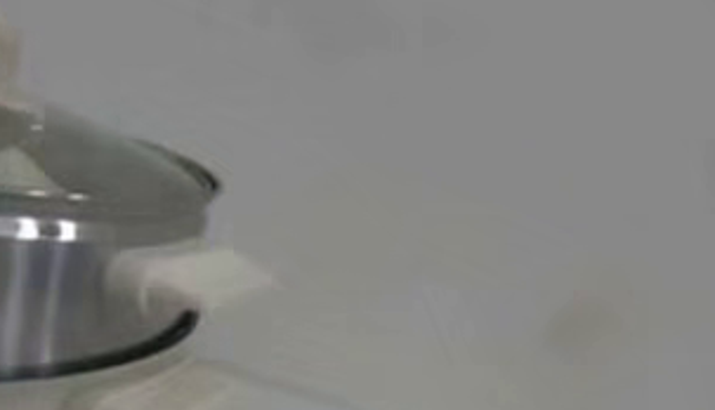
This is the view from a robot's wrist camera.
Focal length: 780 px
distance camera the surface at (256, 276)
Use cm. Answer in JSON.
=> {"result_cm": 38.2}
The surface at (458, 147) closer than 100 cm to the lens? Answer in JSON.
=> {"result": true}
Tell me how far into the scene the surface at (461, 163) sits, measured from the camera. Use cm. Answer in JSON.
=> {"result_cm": 69.5}
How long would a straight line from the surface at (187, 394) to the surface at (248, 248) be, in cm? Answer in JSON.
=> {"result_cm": 38.6}
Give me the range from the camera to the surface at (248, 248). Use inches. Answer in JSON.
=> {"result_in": 29.1}
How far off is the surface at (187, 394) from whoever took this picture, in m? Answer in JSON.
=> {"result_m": 0.356}
